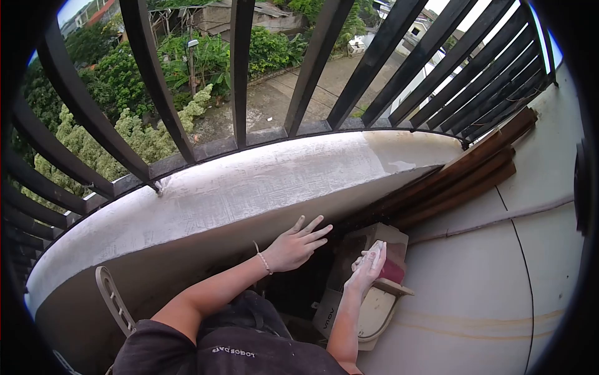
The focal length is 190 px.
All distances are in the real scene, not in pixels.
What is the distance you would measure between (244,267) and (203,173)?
239 mm

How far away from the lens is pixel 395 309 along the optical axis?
2.477ft

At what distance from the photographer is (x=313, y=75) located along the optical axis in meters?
0.252

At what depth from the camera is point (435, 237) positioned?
0.852m

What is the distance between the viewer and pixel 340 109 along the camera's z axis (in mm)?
400

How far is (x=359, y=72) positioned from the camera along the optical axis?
300mm

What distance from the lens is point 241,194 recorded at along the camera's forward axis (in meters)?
0.424

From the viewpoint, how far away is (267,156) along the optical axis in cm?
47.5

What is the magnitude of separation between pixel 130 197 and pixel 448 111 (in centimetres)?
103.5

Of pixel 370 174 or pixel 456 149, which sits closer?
pixel 370 174

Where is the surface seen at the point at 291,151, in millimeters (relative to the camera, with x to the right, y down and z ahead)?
(-14, -94, 497)

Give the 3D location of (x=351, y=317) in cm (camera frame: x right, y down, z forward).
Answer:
(13.8, 32.5, 38.7)

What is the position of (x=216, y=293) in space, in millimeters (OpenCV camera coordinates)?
(-161, 214, 317)

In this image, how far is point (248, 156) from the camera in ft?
1.529

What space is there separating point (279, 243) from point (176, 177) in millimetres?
299

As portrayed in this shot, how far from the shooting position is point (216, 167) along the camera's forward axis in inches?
17.16

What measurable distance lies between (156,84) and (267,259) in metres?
0.387

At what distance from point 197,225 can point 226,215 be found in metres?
0.072

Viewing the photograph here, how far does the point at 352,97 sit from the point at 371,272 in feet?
1.409
